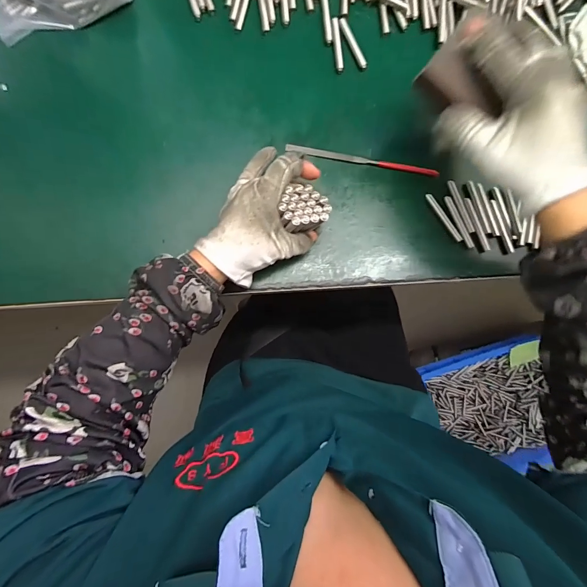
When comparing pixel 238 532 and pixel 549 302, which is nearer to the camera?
pixel 238 532

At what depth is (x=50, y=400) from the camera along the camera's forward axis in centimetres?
24.6

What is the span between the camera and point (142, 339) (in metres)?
0.268

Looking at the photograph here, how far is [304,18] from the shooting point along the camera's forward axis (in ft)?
1.190

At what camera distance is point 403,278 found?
0.344 m

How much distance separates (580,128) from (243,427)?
33.9 cm

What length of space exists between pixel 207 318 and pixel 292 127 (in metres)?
0.219

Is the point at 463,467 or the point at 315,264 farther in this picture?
the point at 315,264

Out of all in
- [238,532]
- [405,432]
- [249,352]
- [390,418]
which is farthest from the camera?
[249,352]

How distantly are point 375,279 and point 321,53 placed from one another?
25.1cm

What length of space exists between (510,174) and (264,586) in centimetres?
29.4

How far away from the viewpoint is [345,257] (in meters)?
0.342

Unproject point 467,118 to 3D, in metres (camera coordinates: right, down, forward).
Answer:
(0.132, -0.132, 0.254)

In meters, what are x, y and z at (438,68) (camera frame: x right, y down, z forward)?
(0.109, -0.170, 0.254)

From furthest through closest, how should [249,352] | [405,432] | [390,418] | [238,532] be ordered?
[249,352], [390,418], [405,432], [238,532]

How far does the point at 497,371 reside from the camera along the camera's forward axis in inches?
37.66

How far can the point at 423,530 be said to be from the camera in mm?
187

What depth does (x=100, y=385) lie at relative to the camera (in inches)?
10.03

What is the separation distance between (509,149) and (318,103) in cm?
20.4

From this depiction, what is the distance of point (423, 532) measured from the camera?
0.186m

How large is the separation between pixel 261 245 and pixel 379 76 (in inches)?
9.41

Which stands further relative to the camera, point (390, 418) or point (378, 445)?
point (390, 418)

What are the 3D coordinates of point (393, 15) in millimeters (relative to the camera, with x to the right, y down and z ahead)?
(108, -301, 364)
